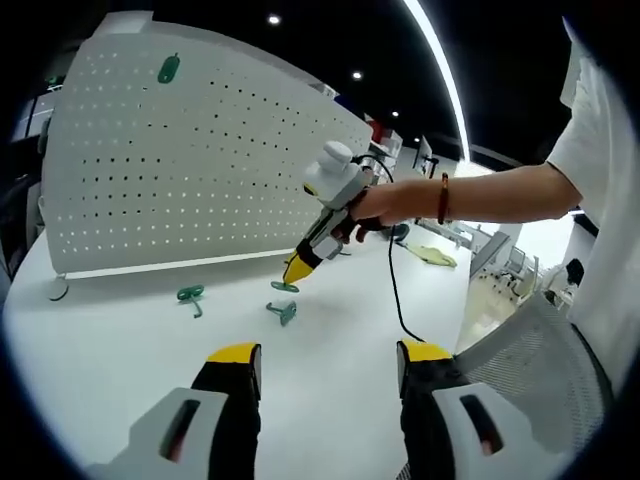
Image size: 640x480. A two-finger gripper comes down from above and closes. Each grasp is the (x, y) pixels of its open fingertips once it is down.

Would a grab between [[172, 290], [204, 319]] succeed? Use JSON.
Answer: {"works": true}

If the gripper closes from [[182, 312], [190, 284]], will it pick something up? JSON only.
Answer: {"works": true}

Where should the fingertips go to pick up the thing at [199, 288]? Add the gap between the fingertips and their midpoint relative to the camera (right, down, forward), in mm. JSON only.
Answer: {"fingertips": [[165, 303], [215, 289]], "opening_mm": 85, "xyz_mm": [-193, 73, 252]}

